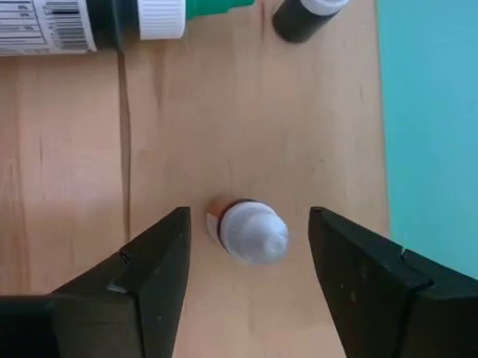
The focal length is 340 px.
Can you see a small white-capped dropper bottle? yes
